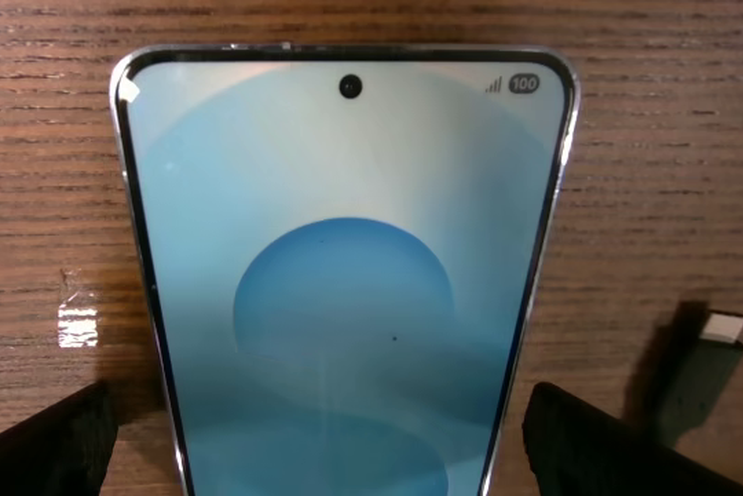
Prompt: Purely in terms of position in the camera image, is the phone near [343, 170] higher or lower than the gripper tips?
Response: higher

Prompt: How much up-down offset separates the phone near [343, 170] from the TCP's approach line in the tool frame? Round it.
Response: 5 centimetres up

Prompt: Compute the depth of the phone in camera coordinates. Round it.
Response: 7 centimetres

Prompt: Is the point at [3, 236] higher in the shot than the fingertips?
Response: yes

